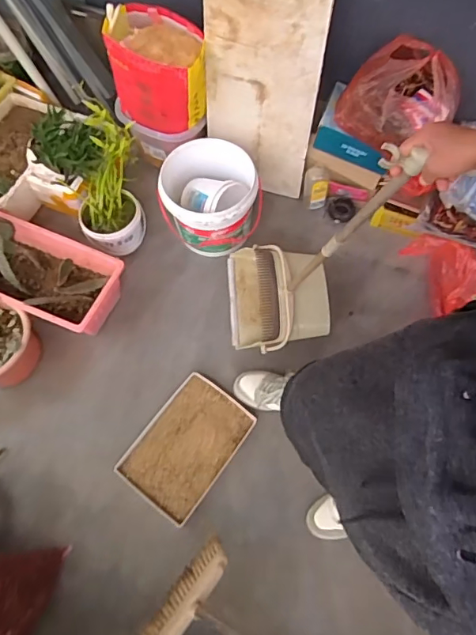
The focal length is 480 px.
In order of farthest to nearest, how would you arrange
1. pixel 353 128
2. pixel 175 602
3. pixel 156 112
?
pixel 156 112 → pixel 353 128 → pixel 175 602

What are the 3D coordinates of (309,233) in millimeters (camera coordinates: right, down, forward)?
(221, -260, 1448)

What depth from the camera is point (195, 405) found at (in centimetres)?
130.2

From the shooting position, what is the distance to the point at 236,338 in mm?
1256

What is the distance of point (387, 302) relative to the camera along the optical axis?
1398mm

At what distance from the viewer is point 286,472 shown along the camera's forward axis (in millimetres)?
1238

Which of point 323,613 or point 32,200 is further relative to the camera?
point 32,200

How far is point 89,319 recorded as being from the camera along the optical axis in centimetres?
129.2

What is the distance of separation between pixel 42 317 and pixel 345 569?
0.917m

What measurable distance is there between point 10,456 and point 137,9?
45.64 inches

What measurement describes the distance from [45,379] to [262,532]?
0.656 metres

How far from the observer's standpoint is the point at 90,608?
46.89 inches

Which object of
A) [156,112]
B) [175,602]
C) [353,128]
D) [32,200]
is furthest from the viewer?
[32,200]

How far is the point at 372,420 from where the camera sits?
0.540 metres

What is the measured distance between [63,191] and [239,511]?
972 millimetres

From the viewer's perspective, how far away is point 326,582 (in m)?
1.160

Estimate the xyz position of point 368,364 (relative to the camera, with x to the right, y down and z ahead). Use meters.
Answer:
(0.171, 0.058, 0.633)

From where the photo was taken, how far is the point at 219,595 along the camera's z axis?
1.130 meters

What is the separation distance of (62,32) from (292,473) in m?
1.354

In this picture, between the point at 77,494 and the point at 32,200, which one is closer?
the point at 77,494

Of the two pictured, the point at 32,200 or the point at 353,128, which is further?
the point at 32,200

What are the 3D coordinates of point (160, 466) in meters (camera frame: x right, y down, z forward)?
(-0.176, 0.344, 1.245)

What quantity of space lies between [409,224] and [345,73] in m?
0.489
